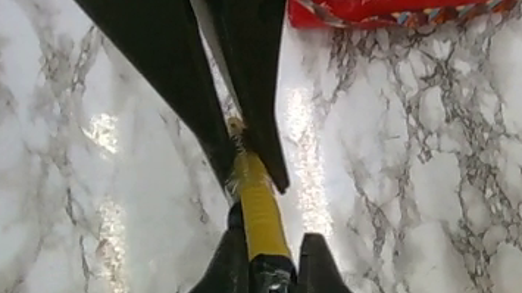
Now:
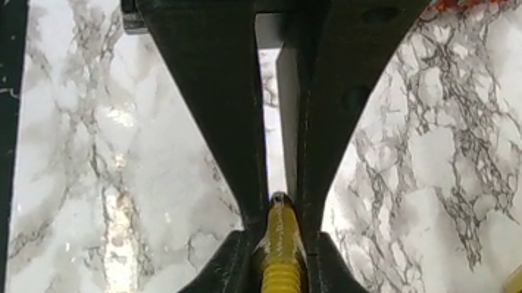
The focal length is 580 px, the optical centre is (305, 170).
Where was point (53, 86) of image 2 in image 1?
[21, 124]
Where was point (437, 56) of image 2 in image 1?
[437, 74]
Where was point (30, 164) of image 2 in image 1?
out of view
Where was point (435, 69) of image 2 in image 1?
[436, 89]
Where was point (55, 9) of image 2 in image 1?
[19, 37]
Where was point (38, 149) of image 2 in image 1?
[8, 196]
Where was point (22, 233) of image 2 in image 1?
out of view
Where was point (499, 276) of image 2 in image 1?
out of view
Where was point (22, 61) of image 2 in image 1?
out of view
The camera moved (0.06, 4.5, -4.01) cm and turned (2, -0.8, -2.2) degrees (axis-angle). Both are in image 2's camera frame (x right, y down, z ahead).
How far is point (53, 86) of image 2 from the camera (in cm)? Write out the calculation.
Match in image 1: (21, 124)
Lens distortion: small
With the camera's turn undone = (21, 124) rotated by (-2, 0.8, 2.2) degrees = (33, 134)
Disparity in y = 134 - 86 = 48 px
Pixels from centre = 134 - 170 = -36 px
Depth = (focal length * move down - pixels from centre * move ahead) / disparity = (580 * 4.5 - (-36) * (-4.01)) / 48 = (2610 - 144.36) / 48 = 2465.64 / 48 = 51.4 cm
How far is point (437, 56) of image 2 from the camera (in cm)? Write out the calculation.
Match in image 1: (437, 74)
Lens distortion: small
With the camera's turn undone = (437, 74) rotated by (-2, 0.8, 2.2) degrees = (448, 100)
Disparity in y = 100 - 56 = 44 px
Pixels from centre = 100 - 170 = -70 px
Depth = (focal length * move down - pixels from centre * move ahead) / disparity = (580 * 4.5 - (-70) * (-4.01)) / 44 = (2610 - 280.7) / 44 = 2329.3 / 44 = 52.9 cm
